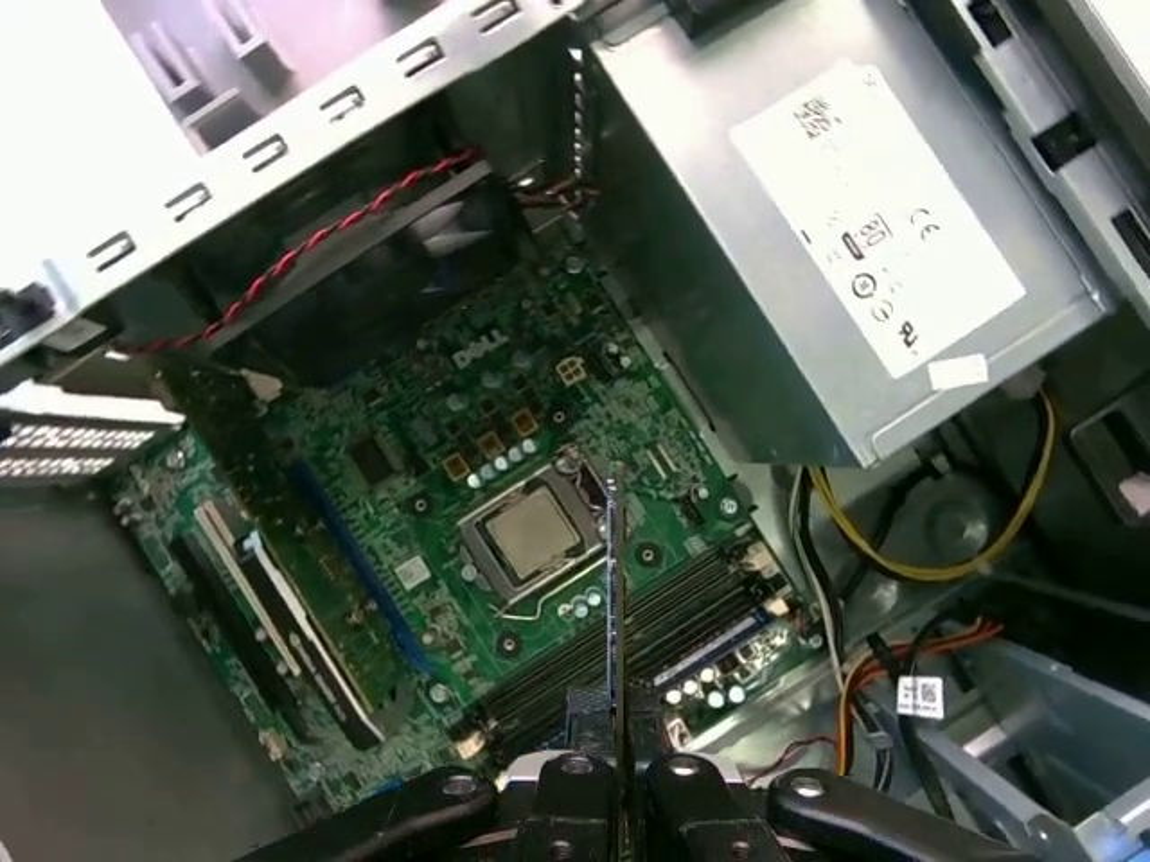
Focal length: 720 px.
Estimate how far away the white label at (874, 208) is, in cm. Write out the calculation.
Physical size: about 7.8 cm
Endpoints: (796, 92), (962, 338)
Apparent size = sqrt((962 - 796)^2 + (338 - 92)^2) = 297 px
Distance = focal length * physical size / apparent size = 720 * 7.8 / 297 = 18.9 cm
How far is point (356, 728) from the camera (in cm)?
25.4
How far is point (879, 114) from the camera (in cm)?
18.7
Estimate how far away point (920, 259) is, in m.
0.186
